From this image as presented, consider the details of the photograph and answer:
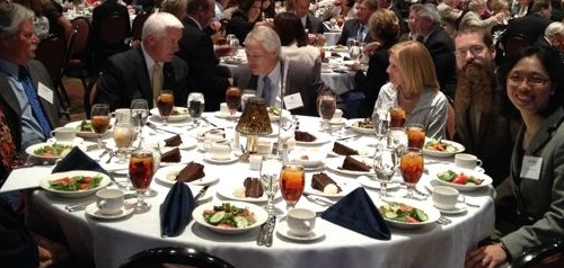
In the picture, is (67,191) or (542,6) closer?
(67,191)

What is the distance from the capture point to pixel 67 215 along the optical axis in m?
1.99

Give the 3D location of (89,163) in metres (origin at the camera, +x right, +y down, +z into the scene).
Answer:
(-0.73, 0.11, 2.32)

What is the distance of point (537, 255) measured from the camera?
1714mm

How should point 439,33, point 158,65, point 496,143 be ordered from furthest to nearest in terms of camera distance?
point 439,33 > point 158,65 > point 496,143

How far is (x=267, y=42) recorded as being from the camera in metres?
3.84

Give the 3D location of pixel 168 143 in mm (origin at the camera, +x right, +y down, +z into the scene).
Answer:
(-500, 42, 2723)

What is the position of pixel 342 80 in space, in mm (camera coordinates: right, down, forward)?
(521, -464, 5383)

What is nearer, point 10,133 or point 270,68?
point 10,133

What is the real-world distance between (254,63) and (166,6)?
8.26ft

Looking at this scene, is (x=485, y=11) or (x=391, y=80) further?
(x=485, y=11)

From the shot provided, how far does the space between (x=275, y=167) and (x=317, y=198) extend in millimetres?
274

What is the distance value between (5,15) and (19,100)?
45cm

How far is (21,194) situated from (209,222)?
1.10 metres

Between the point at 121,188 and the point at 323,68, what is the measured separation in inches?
141

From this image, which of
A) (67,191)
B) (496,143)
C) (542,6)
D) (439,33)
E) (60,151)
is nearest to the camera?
(67,191)

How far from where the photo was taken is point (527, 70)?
2561 mm

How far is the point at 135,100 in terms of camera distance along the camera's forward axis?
2796mm

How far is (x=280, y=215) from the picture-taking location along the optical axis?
6.66 ft

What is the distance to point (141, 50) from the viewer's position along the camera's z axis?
3798mm

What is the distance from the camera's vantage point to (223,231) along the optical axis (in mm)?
1827

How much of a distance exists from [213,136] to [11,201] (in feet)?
3.05

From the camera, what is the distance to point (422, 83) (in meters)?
3.30
